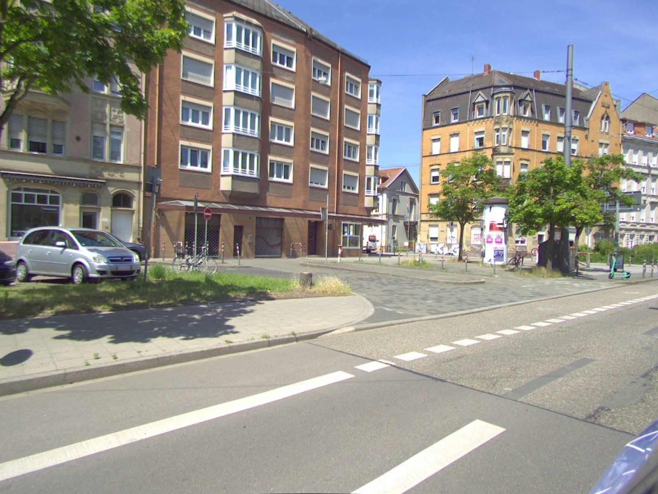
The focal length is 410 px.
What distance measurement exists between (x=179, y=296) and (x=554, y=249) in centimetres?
1854

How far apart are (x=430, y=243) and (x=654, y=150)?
3135cm

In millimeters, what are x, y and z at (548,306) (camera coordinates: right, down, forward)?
(5675, 1464, 10855)

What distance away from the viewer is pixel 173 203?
77.4 feet

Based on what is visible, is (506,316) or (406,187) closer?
(506,316)

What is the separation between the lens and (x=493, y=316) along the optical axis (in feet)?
29.6

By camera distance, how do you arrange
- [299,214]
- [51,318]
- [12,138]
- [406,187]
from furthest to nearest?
[406,187], [299,214], [12,138], [51,318]

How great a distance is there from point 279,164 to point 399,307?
22.3 meters

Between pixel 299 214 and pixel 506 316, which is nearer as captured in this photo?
pixel 506 316

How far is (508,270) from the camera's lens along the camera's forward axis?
2195 cm

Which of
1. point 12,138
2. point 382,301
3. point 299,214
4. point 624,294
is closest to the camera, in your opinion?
point 382,301

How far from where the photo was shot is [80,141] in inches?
844

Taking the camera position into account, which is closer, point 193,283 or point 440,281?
point 193,283

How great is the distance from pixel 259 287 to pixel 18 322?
5.68 meters

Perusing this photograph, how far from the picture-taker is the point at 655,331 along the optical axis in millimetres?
7548

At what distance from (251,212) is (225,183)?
8.17 feet

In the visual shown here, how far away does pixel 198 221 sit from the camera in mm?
26191

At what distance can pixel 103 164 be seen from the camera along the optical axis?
72.5 ft

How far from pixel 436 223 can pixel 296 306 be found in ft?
143

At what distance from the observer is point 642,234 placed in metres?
53.2

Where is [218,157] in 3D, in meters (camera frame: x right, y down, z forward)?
(-7.27, -5.66, 26.39)

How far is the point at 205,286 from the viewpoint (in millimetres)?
10338

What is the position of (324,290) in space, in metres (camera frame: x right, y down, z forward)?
(-0.14, 1.14, 11.07)
